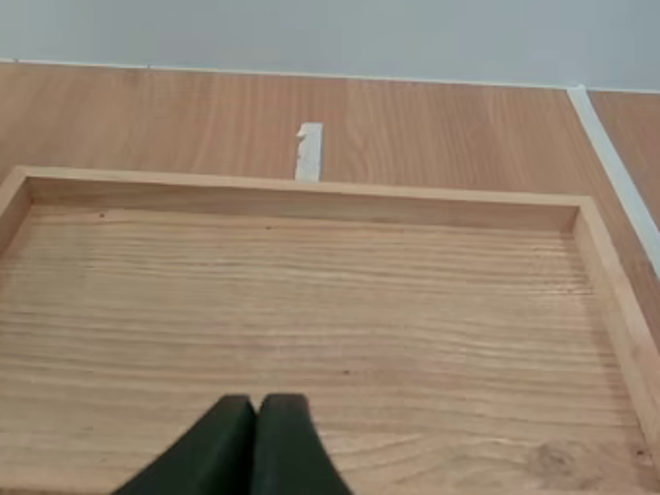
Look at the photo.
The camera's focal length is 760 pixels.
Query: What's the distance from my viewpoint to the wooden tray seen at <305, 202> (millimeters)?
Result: 334 millimeters
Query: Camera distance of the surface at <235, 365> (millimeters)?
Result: 272 millimeters
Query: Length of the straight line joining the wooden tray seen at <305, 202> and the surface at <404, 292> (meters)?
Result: 0.063 meters
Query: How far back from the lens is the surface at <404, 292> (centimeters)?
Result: 30.5 centimeters
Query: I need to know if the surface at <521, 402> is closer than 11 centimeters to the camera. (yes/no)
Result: no
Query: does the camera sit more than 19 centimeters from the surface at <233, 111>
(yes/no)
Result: yes
